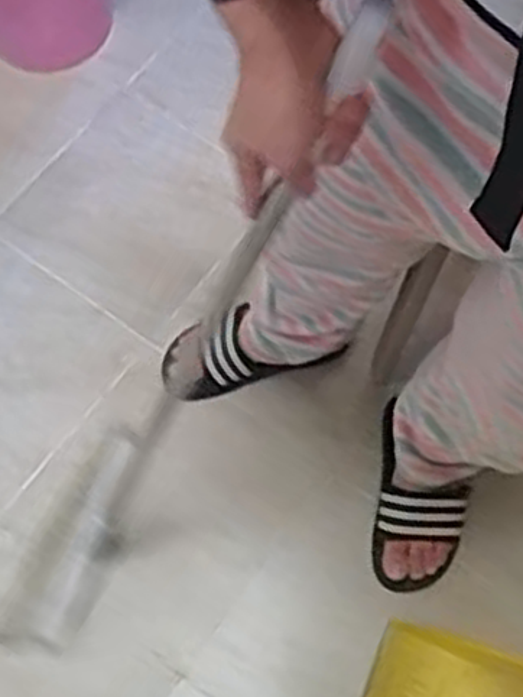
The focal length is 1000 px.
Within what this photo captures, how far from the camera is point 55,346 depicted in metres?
1.328

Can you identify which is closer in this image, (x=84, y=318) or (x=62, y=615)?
(x=62, y=615)

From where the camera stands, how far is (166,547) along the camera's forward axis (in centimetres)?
121.3

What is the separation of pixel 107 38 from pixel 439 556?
890mm

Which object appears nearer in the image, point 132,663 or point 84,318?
point 132,663

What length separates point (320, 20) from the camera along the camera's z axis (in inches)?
19.96

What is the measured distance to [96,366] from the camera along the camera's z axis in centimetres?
131.4

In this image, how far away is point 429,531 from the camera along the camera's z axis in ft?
3.931

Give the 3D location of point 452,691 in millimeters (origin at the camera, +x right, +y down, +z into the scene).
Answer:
(217, 389, 1132)

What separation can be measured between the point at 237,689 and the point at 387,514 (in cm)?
27.0

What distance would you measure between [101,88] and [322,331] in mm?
574

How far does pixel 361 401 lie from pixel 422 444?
0.484ft

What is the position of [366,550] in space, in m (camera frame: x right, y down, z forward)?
(0.128, 0.245, 1.214)

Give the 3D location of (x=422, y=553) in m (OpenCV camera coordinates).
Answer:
(0.193, 0.244, 1.189)

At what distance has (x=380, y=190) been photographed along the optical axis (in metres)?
0.693

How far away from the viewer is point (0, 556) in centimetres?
122.2

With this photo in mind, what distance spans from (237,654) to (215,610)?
5.5 cm

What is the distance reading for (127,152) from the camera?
56.70 inches

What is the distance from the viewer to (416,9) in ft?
1.779

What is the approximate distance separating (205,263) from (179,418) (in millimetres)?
231
